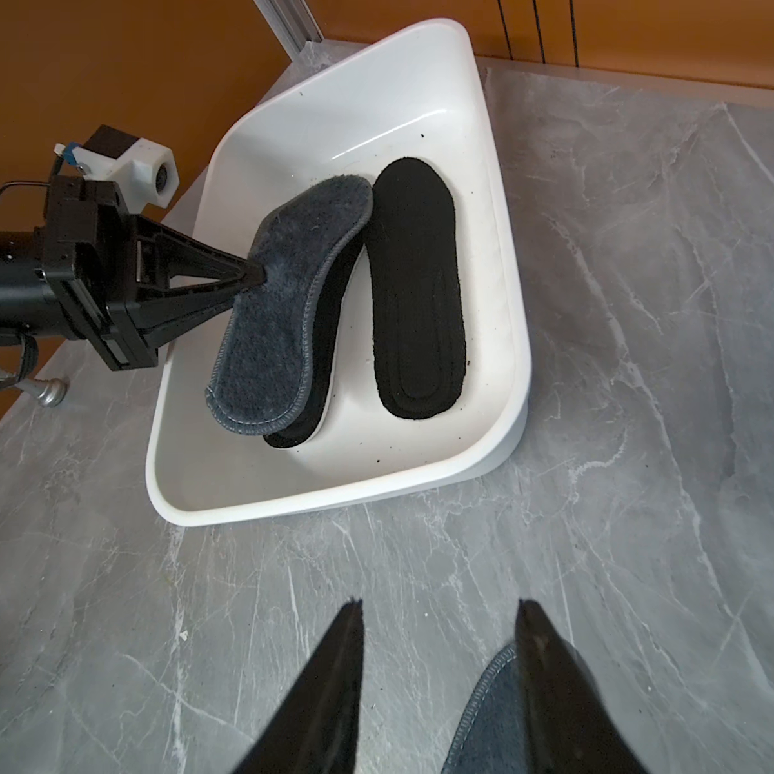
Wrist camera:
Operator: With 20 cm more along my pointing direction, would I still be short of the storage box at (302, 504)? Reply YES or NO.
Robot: NO
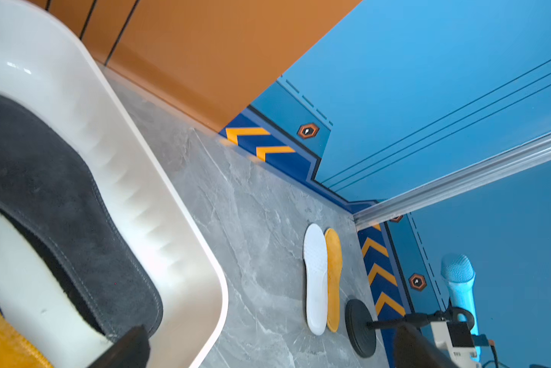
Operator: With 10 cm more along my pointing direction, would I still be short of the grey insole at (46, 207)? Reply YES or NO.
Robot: YES
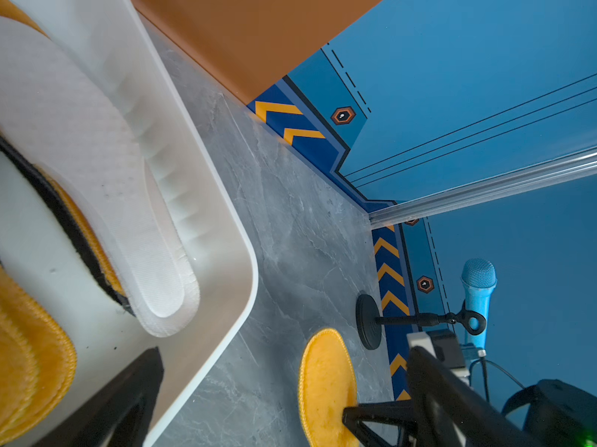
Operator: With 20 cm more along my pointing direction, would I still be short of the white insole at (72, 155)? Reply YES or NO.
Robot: NO
